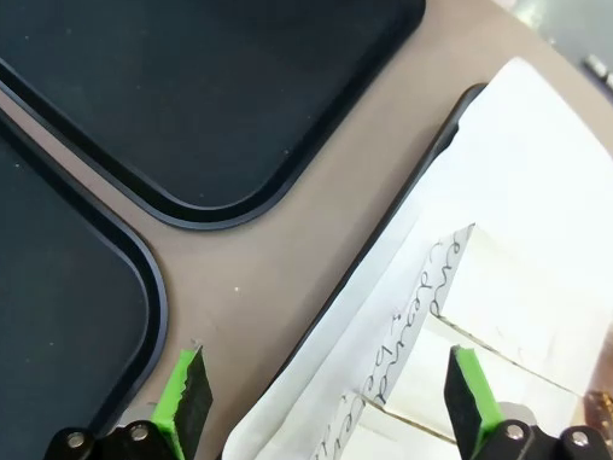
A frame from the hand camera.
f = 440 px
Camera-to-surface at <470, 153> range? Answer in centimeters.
About 24.4 cm
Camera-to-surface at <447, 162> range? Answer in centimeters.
About 24.4 cm
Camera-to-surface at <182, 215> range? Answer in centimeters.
About 23.4 cm
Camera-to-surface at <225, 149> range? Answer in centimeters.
About 24.2 cm
